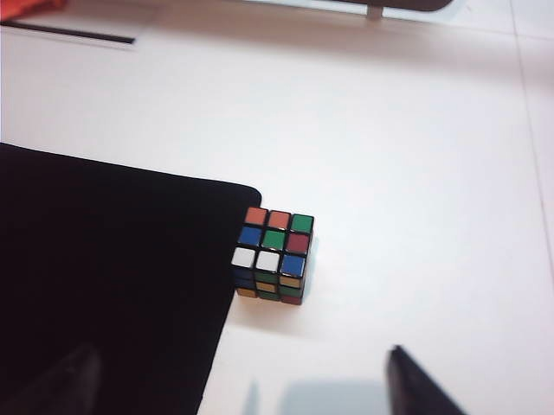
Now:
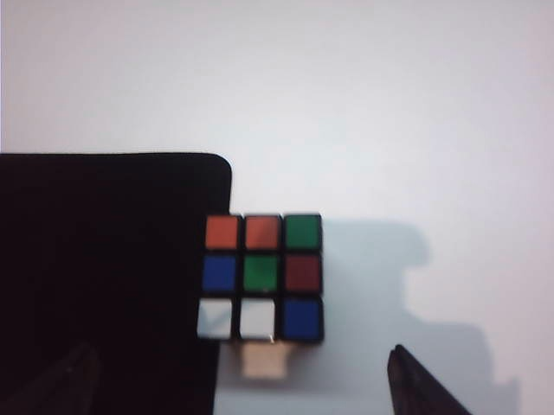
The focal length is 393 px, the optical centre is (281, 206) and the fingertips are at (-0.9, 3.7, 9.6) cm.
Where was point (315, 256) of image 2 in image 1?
[307, 236]
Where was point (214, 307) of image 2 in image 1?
[243, 252]
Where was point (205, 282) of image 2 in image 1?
[241, 239]
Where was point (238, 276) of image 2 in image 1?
[261, 238]
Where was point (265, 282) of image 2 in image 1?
[276, 243]
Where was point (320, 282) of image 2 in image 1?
[307, 249]
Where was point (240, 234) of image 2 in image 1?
[266, 218]
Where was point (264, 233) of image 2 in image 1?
[280, 219]
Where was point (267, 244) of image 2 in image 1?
[281, 225]
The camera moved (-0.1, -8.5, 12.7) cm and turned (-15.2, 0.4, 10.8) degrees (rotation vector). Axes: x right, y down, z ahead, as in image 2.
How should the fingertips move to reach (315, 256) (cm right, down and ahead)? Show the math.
Same point in image 1: (307, 236)
Lens distortion: small
With the camera's turn undone = (307, 236) rotated by (15.2, -0.4, -10.8) degrees = (300, 126)
Disparity in y = 126 - 256 = -130 px
Pixels from centre = 126 - 206 = -80 px
Depth = (focal length · move down - pixels from centre · move ahead) / disparity = (393 · (-8.5) - (-80) · 12.7) / (-130) = (-3340.5 - (-1016)) / (-130) = -2324.5 / (-130) = 17.9 cm
Right of the camera = (x - centre x) · depth / focal length = (315 - 281) · 17.9 / 393 = 1.5 cm
Down from the camera = (y - centre y) · depth / focal length = (256 - 206) · 17.9 / 393 = 2.3 cm
From the fingertips = (right, down, depth) - fingertips = (1.5, 2.3, 17.9) - (-0.9, 3.7, 9.6) = (2.4, -1.4, 8.3) cm
Between the fingers? no
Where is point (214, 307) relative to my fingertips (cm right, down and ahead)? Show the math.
Same point in image 1: (243, 252)
Lens distortion: small
With the camera's turn undone = (243, 252) rotated by (15.2, -0.4, -10.8) degrees = (240, 154)
Disparity in y = 154 - 307 = -153 px
Pixels from centre = 154 - 206 = -52 px
Depth = (focal length · move down - pixels from centre · move ahead) / disparity = (393 · (-8.5) - (-52) · 12.7) / (-153) = (-3340.5 - (-660.4)) / (-153) = -2680.1 / (-153) = 17.5 cm
Right of the camera = (x - centre x) · depth / focal length = (214 - 281) · 17.5 / 393 = -3.0 cm
Down from the camera = (y - centre y) · depth / focal length = (307 - 206) · 17.5 / 393 = 4.5 cm
From the fingertips = (right, down, depth) - fingertips = (-3.0, 4.5, 17.5) - (-0.9, 3.7, 9.6) = (-2.1, 0.8, 7.9) cm
Between the fingers? no
